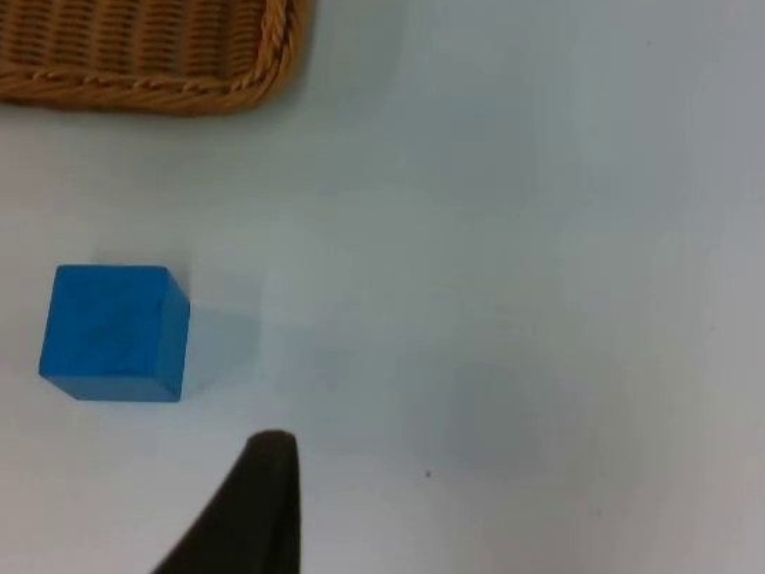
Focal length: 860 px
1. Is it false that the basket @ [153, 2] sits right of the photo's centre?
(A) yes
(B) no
A
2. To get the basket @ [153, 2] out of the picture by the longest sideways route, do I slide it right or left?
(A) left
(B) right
B
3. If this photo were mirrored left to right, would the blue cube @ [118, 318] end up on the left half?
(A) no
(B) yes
A
